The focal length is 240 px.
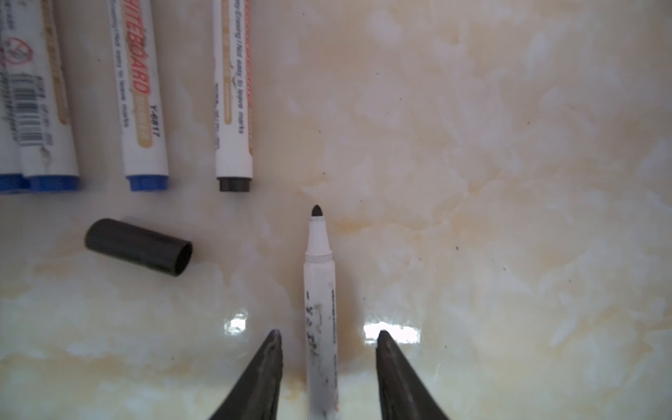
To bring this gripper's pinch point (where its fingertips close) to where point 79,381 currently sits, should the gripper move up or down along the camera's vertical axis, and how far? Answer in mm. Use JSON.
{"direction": "down", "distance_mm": 19}

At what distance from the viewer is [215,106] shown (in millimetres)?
94

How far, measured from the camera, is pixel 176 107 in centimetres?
10.1

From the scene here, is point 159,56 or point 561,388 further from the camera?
point 561,388

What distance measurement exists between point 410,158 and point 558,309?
107 millimetres

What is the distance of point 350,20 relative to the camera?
106mm

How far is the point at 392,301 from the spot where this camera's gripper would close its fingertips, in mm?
38

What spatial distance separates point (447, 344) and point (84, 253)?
6.64 inches

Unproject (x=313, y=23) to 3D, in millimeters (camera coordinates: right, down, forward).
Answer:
(-6, -77, 104)

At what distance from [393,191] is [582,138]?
10.1 centimetres

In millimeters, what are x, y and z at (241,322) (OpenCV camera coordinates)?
(-39, 48, 106)

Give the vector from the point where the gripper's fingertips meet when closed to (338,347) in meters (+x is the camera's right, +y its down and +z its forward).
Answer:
(0.006, 0.010, 0.017)

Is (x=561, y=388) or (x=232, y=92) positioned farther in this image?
(x=561, y=388)

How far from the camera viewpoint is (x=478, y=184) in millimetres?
114

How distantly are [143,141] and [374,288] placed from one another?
11.1 cm

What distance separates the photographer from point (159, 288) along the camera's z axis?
0.337 ft

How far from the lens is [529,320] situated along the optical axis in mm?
119

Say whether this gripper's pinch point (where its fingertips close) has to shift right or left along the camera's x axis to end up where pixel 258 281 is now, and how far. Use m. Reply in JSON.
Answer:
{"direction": "left", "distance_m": 0.030}

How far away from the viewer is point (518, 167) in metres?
0.116

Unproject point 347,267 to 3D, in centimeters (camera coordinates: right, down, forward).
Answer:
(0.9, 2.5, 11.0)

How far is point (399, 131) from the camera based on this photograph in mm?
110

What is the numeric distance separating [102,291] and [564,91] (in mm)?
231

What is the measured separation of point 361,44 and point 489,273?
0.119 metres

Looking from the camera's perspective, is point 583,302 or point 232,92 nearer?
point 232,92

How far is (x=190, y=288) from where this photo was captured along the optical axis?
4.09 inches
